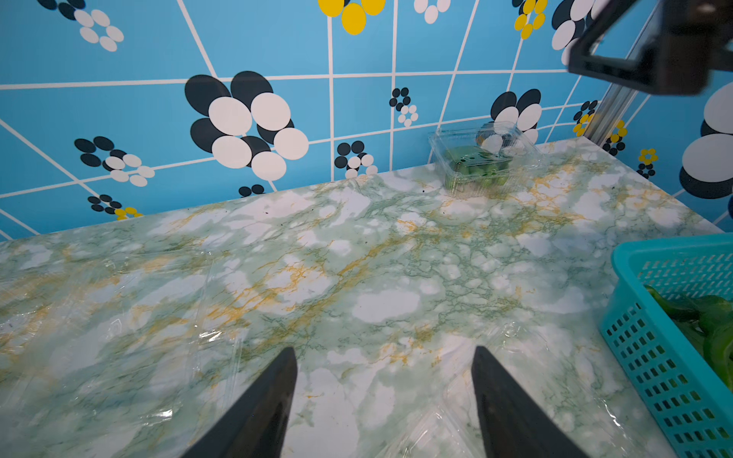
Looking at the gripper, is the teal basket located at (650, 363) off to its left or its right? right
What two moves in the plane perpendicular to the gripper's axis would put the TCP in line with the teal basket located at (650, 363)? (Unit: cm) right 25 cm; down 13 cm
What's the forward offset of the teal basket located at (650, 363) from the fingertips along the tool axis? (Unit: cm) 9 cm
